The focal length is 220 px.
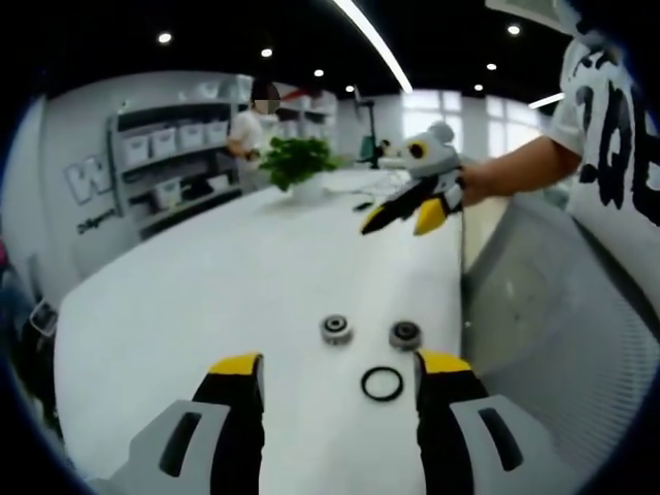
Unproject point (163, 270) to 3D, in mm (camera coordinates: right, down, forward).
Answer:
(-490, 46, 481)

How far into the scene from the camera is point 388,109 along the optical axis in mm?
4026

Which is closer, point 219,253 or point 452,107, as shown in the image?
point 219,253

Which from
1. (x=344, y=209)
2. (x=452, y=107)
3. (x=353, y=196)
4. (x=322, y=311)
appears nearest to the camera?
(x=322, y=311)

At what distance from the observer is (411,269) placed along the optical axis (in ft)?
1.315

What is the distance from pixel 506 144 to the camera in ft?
10.332

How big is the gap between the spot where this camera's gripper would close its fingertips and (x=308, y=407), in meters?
0.126

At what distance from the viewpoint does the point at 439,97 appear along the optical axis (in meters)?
3.425

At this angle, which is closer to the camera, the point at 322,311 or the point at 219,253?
the point at 322,311

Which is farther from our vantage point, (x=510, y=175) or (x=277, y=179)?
(x=277, y=179)

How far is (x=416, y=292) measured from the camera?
13.40 inches

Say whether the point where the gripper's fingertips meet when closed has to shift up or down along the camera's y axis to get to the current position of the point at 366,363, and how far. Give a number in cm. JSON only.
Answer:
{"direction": "down", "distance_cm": 6.9}

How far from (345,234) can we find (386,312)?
1.021 feet

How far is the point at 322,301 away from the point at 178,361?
248 mm

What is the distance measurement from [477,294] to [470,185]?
7.10 inches

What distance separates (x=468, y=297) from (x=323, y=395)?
29.1 centimetres

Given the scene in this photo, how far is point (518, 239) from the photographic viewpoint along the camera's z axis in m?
0.247

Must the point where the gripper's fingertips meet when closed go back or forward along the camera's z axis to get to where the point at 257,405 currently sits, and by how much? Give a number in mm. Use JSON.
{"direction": "back", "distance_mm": 44}

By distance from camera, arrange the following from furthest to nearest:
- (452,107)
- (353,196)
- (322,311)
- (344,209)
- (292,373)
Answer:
(452,107) > (353,196) > (344,209) > (322,311) > (292,373)

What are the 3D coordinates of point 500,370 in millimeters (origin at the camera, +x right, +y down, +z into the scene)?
(186, 132, 170)

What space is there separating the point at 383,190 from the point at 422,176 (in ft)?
2.513

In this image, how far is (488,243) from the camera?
1.036ft

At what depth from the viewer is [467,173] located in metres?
0.272

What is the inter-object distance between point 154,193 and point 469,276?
250.8cm

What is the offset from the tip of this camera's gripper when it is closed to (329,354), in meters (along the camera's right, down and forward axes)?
(-0.012, 0.064, 0.134)

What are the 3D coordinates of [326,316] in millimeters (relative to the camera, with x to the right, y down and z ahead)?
(-14, 91, 314)

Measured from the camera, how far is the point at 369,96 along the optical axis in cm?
405.0
